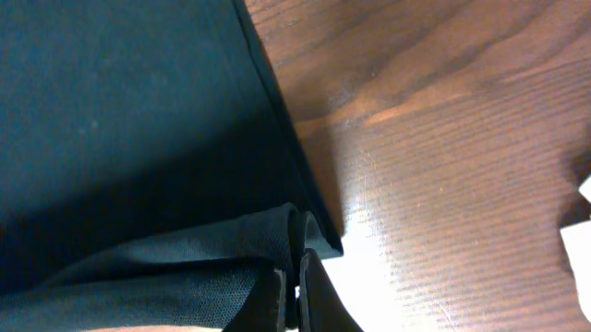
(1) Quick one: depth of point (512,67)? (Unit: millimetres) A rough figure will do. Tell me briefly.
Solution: Point (512,67) sits 159 mm from the camera.
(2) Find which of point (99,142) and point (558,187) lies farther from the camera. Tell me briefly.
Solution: For point (99,142) versus point (558,187), the deeper object is point (99,142).
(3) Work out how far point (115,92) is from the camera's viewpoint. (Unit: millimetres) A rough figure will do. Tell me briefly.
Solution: The distance from the camera to point (115,92) is 203 mm.
